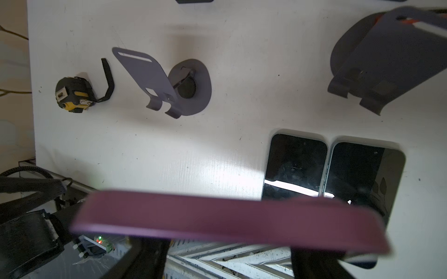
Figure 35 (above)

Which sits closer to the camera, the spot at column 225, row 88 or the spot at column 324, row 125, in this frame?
The spot at column 324, row 125, it seems.
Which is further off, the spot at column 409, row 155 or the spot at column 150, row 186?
It would be the spot at column 150, row 186.
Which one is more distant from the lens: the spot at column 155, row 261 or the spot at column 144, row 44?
That would be the spot at column 144, row 44.
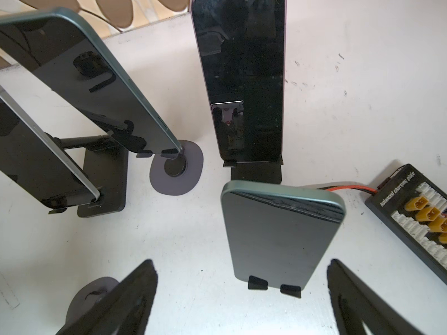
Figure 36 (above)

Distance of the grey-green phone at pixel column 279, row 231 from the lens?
Maybe 12.1 cm.
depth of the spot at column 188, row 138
I'd say 30.4 cm.
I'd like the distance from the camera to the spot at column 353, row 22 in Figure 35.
I'd estimate 18.3 cm.
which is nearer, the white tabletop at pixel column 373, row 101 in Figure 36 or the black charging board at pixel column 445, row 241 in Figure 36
That's the black charging board.
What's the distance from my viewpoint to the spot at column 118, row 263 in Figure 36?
It's roughly 27.2 cm from the lens.
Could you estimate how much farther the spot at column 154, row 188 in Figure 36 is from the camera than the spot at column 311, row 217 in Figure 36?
The spot at column 154, row 188 in Figure 36 sits 18.9 cm further back.
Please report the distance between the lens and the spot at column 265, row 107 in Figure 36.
Estimated at 17.3 cm.
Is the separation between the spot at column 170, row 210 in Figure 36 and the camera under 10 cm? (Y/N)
N.
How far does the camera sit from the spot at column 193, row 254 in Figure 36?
The spot at column 193, row 254 in Figure 36 sits about 25.2 cm away.
